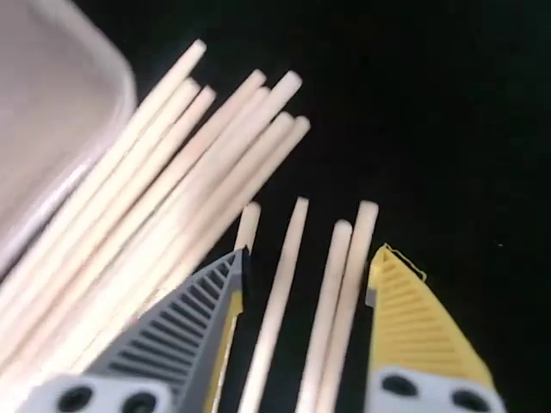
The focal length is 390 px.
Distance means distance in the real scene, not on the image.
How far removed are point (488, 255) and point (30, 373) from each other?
0.161m

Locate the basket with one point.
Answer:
(52, 113)

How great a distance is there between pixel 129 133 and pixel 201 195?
3.2cm

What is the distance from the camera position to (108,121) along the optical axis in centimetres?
13.2

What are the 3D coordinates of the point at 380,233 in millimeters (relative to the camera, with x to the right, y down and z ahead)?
(37, 10, 127)

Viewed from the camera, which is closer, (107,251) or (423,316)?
(423,316)

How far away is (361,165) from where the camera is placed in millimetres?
126

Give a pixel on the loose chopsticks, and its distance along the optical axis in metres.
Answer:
(199, 181), 0.130 metres

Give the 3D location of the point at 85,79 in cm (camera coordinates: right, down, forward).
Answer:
(-6.1, -4.1, 13.2)

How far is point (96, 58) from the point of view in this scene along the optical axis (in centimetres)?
13.1

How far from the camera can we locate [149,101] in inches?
5.11

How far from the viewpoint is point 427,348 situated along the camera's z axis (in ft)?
0.280

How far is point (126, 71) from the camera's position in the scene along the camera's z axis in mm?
130

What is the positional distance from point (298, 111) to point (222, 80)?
2.7 centimetres

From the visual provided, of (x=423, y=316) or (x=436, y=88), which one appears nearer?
(x=423, y=316)

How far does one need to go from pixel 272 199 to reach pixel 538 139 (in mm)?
84

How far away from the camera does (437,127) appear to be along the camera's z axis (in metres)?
0.124

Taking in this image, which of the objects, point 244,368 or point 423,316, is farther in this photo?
point 244,368

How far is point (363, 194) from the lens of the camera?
0.126 metres
